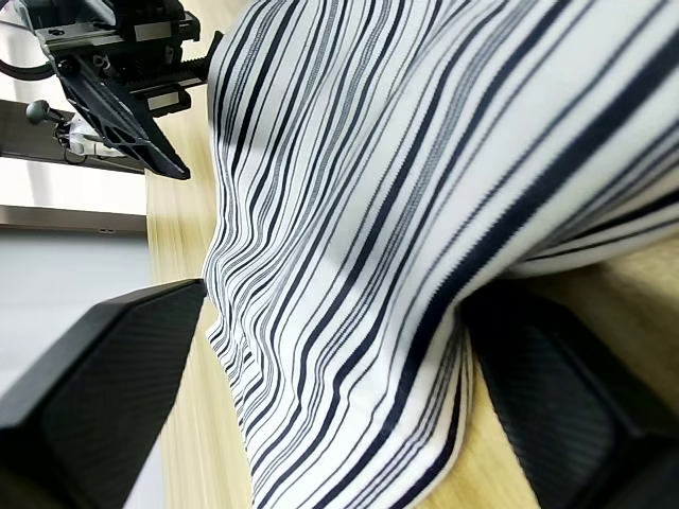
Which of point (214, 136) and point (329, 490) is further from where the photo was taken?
point (214, 136)

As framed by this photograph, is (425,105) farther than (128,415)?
Yes

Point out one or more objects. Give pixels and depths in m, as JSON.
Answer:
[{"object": "fabric", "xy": [402, 212], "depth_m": 0.095}]

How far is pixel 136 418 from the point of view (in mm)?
67

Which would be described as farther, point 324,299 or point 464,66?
point 324,299

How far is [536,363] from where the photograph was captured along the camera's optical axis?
0.208 feet

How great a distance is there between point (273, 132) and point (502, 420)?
16.3cm

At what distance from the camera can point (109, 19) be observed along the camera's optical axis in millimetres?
155

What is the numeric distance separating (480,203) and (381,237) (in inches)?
1.38

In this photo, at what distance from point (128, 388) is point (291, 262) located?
0.325 feet

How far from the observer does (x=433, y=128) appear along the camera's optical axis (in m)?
0.085

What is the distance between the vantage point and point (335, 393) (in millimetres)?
133

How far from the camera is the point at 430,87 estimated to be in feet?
0.284

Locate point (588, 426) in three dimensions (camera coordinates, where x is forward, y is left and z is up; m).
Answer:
(0.051, -0.039, -0.025)

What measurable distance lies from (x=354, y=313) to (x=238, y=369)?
0.145 meters

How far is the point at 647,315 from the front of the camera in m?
0.068

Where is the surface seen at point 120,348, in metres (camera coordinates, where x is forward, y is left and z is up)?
(0.062, 0.043, -0.015)

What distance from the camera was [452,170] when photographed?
0.080 meters
